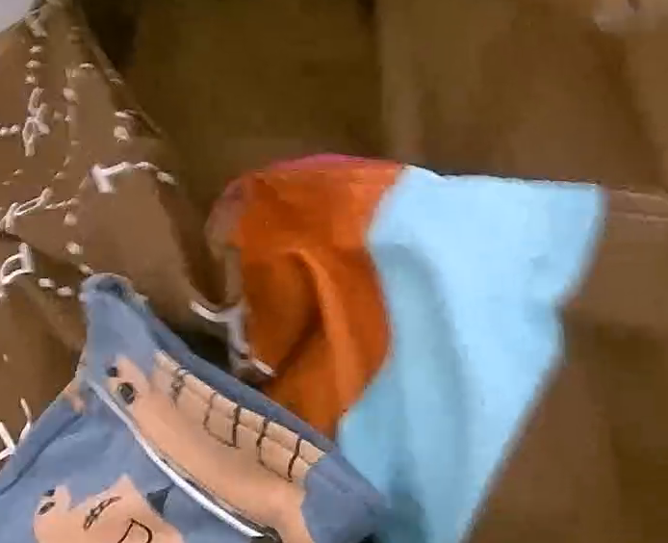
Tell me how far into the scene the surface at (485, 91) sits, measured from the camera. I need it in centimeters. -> 20.7 centimeters
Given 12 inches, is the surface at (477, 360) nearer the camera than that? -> Yes
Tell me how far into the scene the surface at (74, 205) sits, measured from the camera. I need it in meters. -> 0.248 meters
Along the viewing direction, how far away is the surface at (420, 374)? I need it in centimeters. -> 15.0 centimeters
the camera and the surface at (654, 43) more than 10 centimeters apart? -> Yes
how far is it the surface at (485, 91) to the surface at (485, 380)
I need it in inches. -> 4.3 inches
